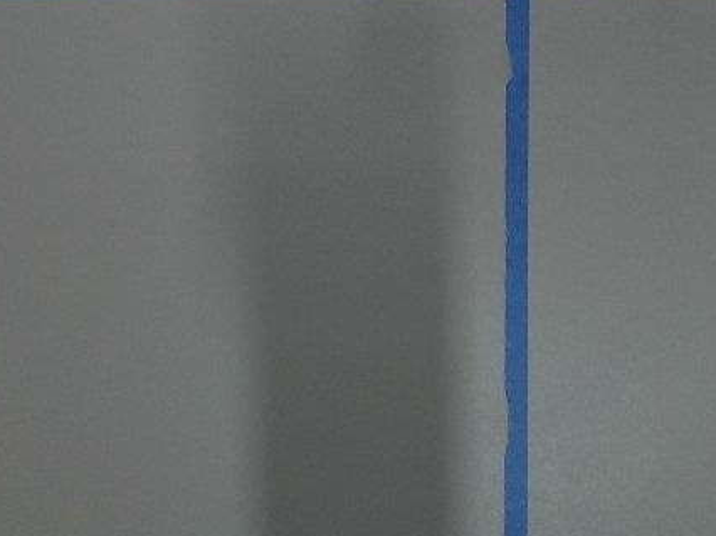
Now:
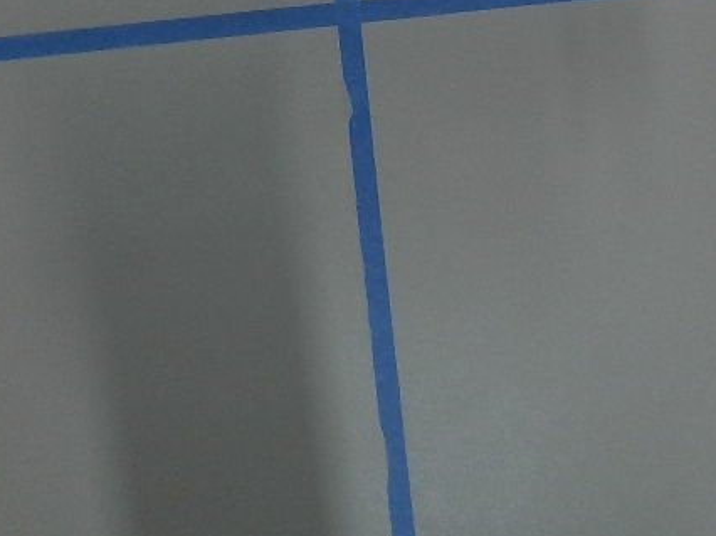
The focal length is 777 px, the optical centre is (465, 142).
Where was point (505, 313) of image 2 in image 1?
[644, 296]
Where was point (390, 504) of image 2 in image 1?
[507, 471]
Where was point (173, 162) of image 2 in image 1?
[333, 107]
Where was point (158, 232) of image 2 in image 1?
[311, 174]
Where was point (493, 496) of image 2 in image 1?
[611, 479]
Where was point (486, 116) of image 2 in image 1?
[648, 93]
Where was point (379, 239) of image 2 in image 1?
[524, 206]
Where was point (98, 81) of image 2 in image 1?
[270, 21]
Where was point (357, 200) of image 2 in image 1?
[506, 164]
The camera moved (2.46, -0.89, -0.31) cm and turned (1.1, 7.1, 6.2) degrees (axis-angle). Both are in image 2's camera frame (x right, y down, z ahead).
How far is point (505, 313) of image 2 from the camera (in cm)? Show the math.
In image 1: (644, 296)
Lens distortion: small
Without the rotation = (644, 296) rotated by (-1.1, -7.1, -6.2) degrees = (562, 293)
Shift in x = 562 - 505 = 57 px
Pixels from centre = 562 - 465 = 97 px
Depth = (focal length * move right - pixels from centre * move ahead) / shift = (777 * 2.46 - 97 * (-0.31)) / 57 = (1911.42 - (-30.07)) / 57 = 1941.49 / 57 = 34.1 cm
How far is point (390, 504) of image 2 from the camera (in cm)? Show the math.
In image 1: (507, 471)
Lens distortion: small
Without the rotation = (507, 471) rotated by (-1.1, -7.1, -6.2) degrees = (447, 487)
Shift in x = 447 - 390 = 57 px
Pixels from centre = 447 - 465 = -18 px
Depth = (focal length * move right - pixels from centre * move ahead) / shift = (777 * 2.46 - (-18) * (-0.31)) / 57 = (1911.42 - 5.58) / 57 = 1905.84 / 57 = 33.4 cm
